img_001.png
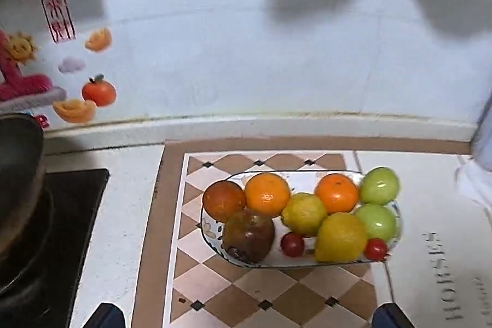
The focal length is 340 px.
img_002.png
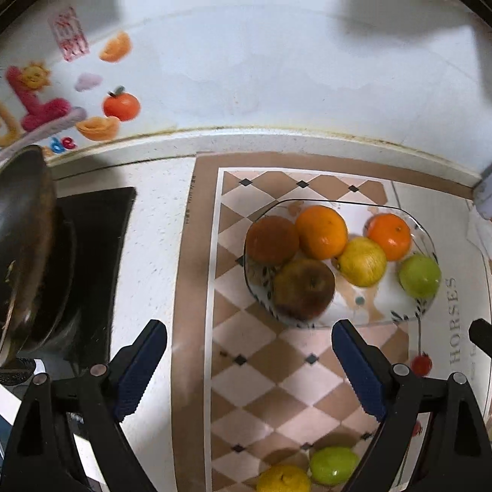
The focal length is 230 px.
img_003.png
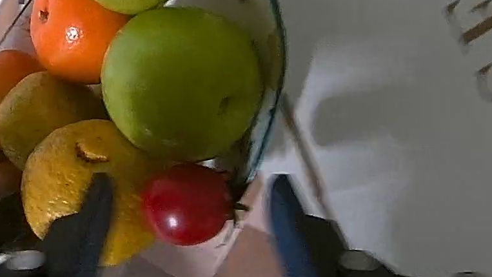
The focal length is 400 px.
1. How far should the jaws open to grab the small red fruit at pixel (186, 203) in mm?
30 mm.
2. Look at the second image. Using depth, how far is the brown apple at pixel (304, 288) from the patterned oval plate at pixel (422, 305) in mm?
184 mm.
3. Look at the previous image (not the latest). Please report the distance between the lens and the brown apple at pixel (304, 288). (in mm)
209 mm.
